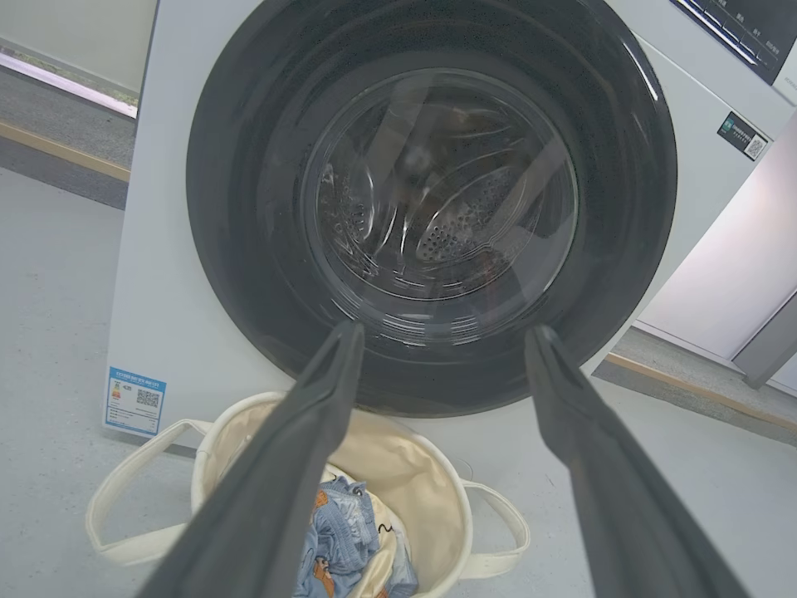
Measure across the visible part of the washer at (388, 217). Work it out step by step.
Actual span ≈ 64.4 cm
Opposite edges: (125, 217), (715, 217)
Apparent span = 715 - 125 = 590 px
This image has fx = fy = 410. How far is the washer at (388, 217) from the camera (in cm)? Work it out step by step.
Depth = focal length * actual span / apparent span = 410 * 64.4 / 590 = 44.8 cm
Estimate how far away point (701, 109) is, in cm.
42.5
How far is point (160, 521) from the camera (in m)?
0.506
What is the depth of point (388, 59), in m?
0.364
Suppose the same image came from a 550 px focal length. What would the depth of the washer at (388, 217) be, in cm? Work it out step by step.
Depth = focal length * actual span / apparent span = 550 * 64.4 / 590 = 60.0 cm
